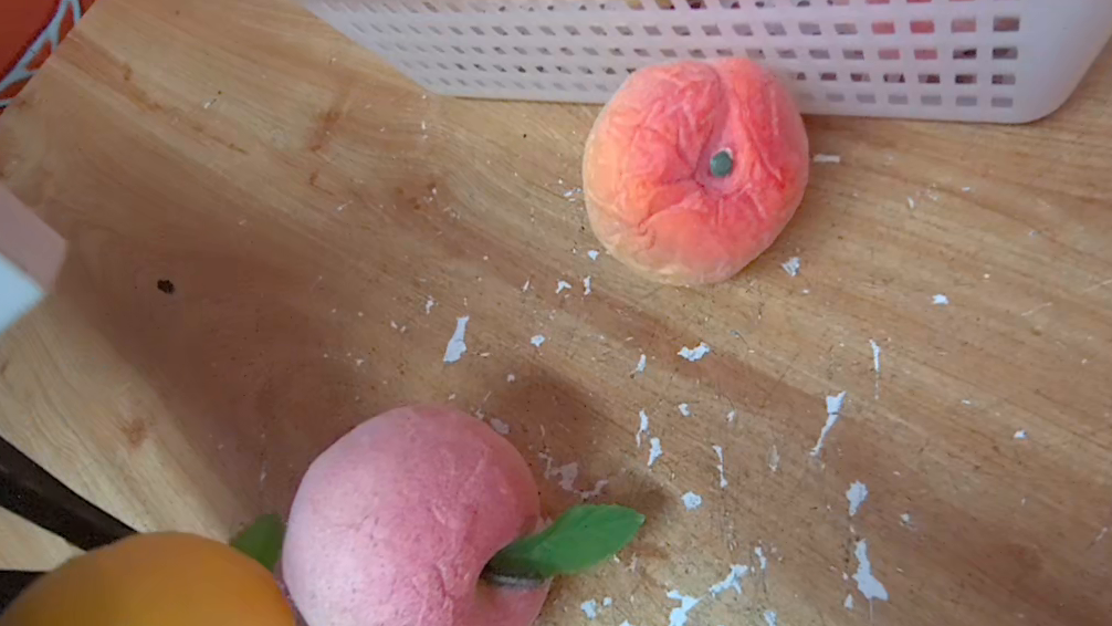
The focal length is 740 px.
1. Edge to edge, how wide is the blushed peach seen at (694, 171) in centimetres? Digits only.
6.9
2. What depth would a depth sensor at the camera report for the blushed peach seen at (694, 171) in centimetres? Digits only.
21.9
